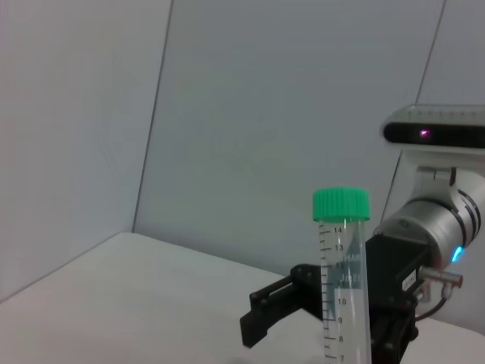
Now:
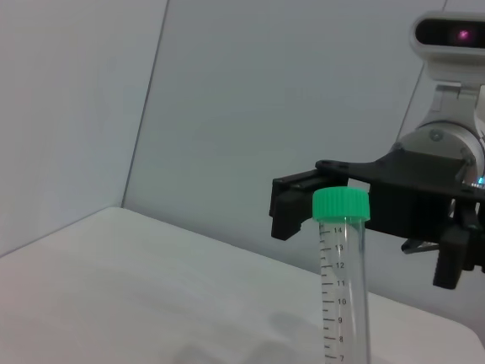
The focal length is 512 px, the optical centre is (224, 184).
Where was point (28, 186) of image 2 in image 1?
[40, 221]
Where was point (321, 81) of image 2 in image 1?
[322, 98]
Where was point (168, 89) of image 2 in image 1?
[172, 114]
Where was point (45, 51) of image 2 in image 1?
[52, 90]
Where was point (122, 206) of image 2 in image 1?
[133, 230]
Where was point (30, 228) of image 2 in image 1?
[44, 261]
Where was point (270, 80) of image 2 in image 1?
[272, 100]
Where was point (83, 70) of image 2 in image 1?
[89, 104]
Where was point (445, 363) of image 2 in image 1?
out of view
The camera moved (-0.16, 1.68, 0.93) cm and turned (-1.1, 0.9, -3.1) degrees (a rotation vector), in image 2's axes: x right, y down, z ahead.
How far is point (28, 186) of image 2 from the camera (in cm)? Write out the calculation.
Match in image 1: (40, 221)
Lens distortion: small
Corrected for the turn = (40, 221) rotated by (1.1, -0.9, 3.1) degrees = (30, 201)
Disparity in y = 201 − 186 = 15 px
Pixels from centre = 201 − 184 = 17 px
Depth = (focal length × move down − pixels from centre × move ahead) / disparity = (512 × 1.68 − 17 × 0.93) / 15 = (860.16 − 15.81) / 15 = 844.35 / 15 = 56.3 cm
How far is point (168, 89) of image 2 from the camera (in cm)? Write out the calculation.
Match in image 1: (172, 114)
Lens distortion: small
Corrected for the turn = (172, 114) rotated by (1.1, -0.9, 3.1) degrees = (168, 101)
Disparity in y = 101 − 89 = 12 px
Pixels from centre = 101 − 184 = -83 px
Depth = (focal length × move down − pixels from centre × move ahead) / disparity = (512 × 1.68 − (-83) × 0.93) / 12 = (860.16 − (-77.19)) / 12 = 937.35 / 12 = 78.1 cm
